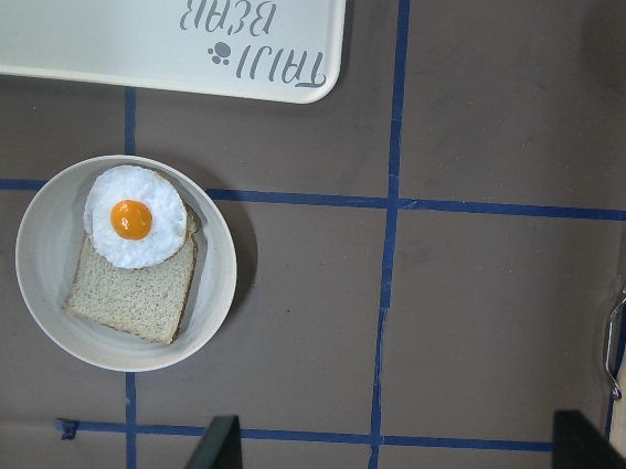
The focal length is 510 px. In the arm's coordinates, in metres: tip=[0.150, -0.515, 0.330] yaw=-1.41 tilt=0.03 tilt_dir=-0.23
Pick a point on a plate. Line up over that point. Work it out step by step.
Plate: at (50, 236)
Going straight down, the gripper lands at: (365, 271)
Error right in the picture ~ -0.290 m
Error up in the picture ~ 0.042 m
Picture right, in the arm's axes = (cos(yaw), sin(yaw)) = (cos(-1.41), sin(-1.41)) = (0.160, -0.987)
Picture up, in the arm's axes = (-sin(yaw), cos(yaw)) = (0.987, 0.160)
Move = error right * picture right + error up * picture up = -0.290 * (0.160, -0.987) + 0.042 * (0.987, 0.160) = (-0.005, 0.293) m
Goal = tip + move = (0.150, -0.515) + (-0.005, 0.293) = (0.145, -0.222) m
Distance to move = sqrt((-0.005)**2 + 0.293**2) = 0.293 m
Already lined up (within 0.02 m)? 0.293 >= 0.02, so no
